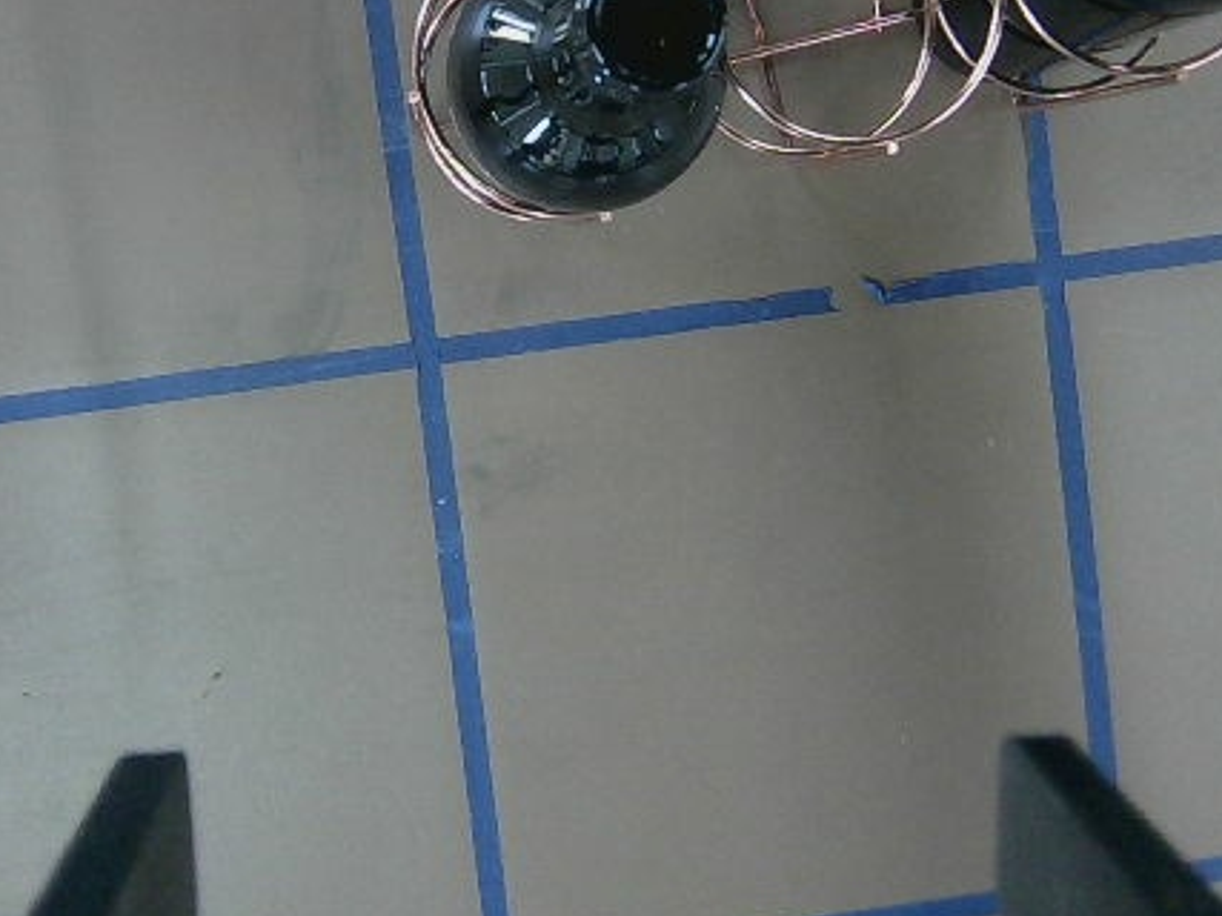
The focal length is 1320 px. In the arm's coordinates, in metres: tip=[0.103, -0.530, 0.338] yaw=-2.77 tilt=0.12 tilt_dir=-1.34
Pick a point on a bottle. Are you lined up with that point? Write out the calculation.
Bottle: pixel (590, 41)
Going straight down, the gripper lands at: (509, 466)
Gap right in the picture ≈ 0.010 m
Gap up in the picture ≈ 0.106 m
Picture right, in the arm's axes = (cos(yaw), sin(yaw)) = (cos(-2.77), sin(-2.77)) = (-0.932, -0.363)
Picture up, in the arm's axes = (-sin(yaw), cos(yaw)) = (0.363, -0.932)
Move = gap right × picture right + gap up × picture up = 0.010 × (-0.932, -0.363) + 0.106 × (0.363, -0.932) = (0.029, -0.102) m
Target = tip + move = (0.103, -0.530) + (0.029, -0.102) = (0.132, -0.632) m
Length of the move = √(0.029² + (-0.102)²) = 0.106 m
Lined up (within 0.02 m)? 0.106 ≥ 0.02, so no
